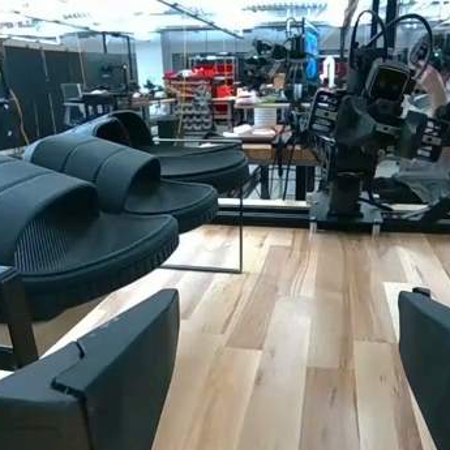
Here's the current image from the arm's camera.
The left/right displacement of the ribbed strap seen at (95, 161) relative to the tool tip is 122mm left.
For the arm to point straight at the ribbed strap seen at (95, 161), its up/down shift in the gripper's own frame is 6mm up.
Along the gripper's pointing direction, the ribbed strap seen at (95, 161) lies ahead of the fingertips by 194mm.
